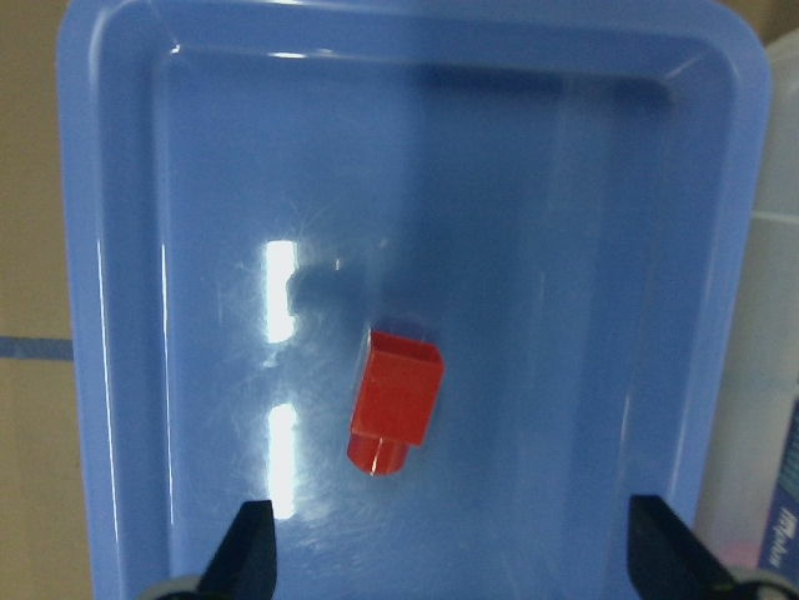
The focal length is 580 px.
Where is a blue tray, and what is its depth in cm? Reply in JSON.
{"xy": [562, 314], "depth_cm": 25.8}
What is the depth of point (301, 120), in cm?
23.4
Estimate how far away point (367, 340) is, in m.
0.26
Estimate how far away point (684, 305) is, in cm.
24.7
